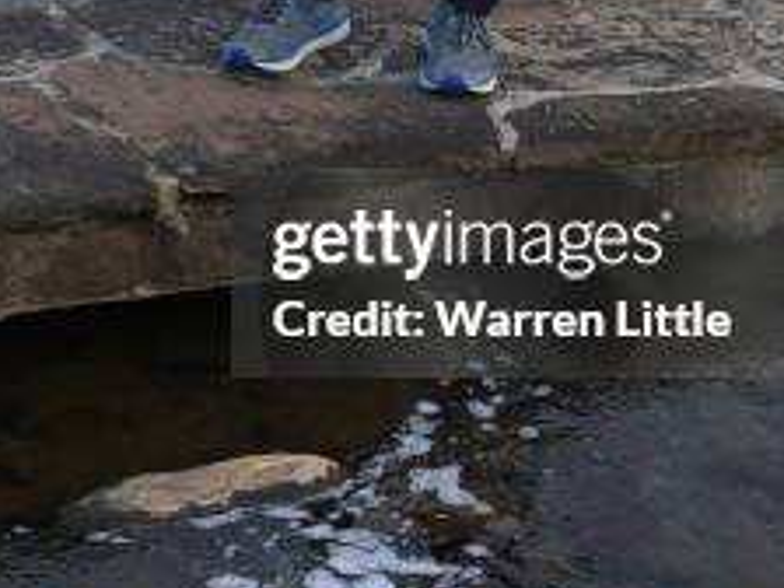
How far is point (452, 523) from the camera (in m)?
6.559
